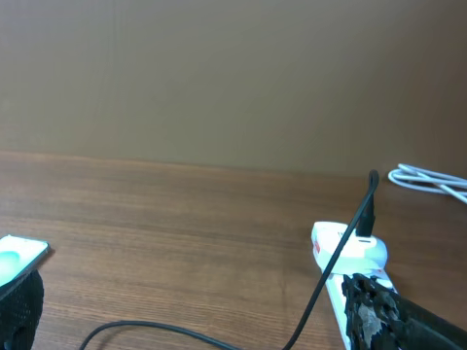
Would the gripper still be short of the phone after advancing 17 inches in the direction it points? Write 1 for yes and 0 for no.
0
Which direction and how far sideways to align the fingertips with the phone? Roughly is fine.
Compared with the fingertips, the phone sits off to the side by 8 inches left.
